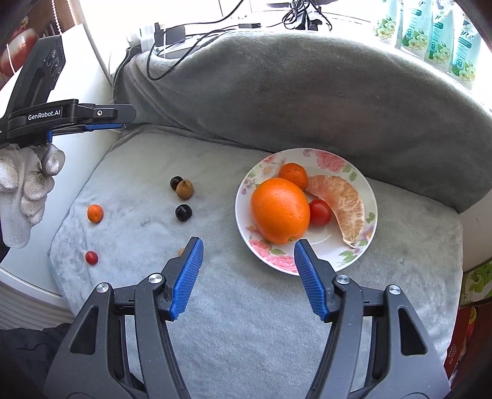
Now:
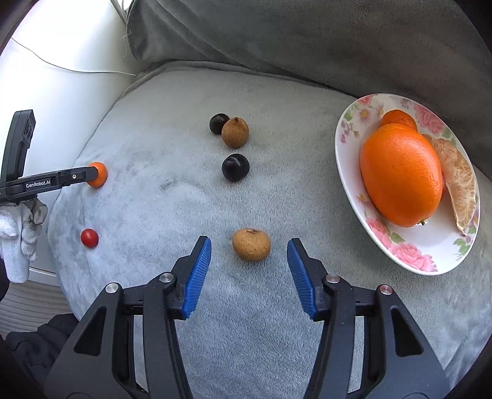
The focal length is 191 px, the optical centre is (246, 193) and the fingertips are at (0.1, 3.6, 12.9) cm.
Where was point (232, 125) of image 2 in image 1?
[181, 186]
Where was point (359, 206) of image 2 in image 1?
[246, 232]
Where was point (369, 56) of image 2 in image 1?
[275, 122]
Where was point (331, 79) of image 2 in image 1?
[253, 142]
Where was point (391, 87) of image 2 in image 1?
[299, 141]
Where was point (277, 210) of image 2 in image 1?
[206, 238]
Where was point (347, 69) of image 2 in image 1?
[262, 134]
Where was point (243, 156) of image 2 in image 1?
[187, 205]
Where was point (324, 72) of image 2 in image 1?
[247, 138]
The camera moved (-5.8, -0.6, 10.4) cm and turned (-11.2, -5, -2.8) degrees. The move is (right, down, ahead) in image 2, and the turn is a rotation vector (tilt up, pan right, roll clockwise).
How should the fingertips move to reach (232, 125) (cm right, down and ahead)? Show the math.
Match in image 1: (181, 186)
Lens distortion: too large to triangulate
Depth ≈ 16.9 cm
Right of the camera ≈ -1.3 cm
Down from the camera ≈ -6.3 cm
Offset = (right, down, depth) - fingertips = (-1.3, -6.3, 16.9) - (0.1, 3.6, 12.9) = (-1.4, -9.9, 4.0) cm
Would closing now pinch that exact spot? no
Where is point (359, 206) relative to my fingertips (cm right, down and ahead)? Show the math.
Match in image 1: (246, 232)
Lens distortion: too large to triangulate
Depth ≈ 11.1 cm
Right of the camera ≈ 7.5 cm
Down from the camera ≈ 0.8 cm
Offset = (right, down, depth) - fingertips = (7.5, 0.8, 11.1) - (0.1, 3.6, 12.9) = (7.4, -2.8, -1.8) cm
Would closing now pinch that exact spot? no
